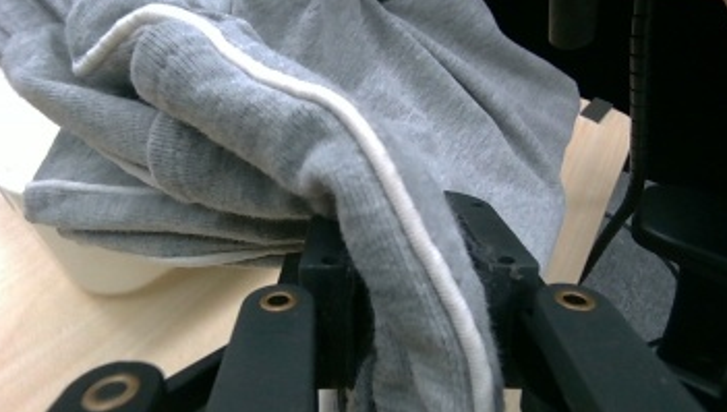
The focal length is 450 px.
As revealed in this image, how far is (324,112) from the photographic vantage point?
0.08 metres

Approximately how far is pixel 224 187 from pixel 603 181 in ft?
1.24

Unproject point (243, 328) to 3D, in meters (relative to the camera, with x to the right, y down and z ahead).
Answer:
(-0.017, 0.017, 0.065)

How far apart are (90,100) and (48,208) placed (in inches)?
0.98

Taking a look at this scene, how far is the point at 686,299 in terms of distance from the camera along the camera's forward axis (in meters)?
0.38

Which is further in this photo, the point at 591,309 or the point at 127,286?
the point at 127,286

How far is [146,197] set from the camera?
97 millimetres

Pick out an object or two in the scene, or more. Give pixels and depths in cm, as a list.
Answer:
- striped fabric [359, 156]: 7.6 cm

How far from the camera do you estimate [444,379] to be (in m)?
0.07

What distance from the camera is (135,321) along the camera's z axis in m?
0.26

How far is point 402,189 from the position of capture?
0.07 meters

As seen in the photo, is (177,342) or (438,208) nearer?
(438,208)

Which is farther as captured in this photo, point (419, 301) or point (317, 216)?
point (317, 216)

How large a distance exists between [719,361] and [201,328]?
0.42 metres

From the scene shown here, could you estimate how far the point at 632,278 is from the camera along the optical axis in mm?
1232

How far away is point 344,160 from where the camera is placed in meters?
0.08

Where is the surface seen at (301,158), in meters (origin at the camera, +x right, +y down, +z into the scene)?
(-0.011, -0.009, 0.081)

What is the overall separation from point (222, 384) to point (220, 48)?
0.06 metres
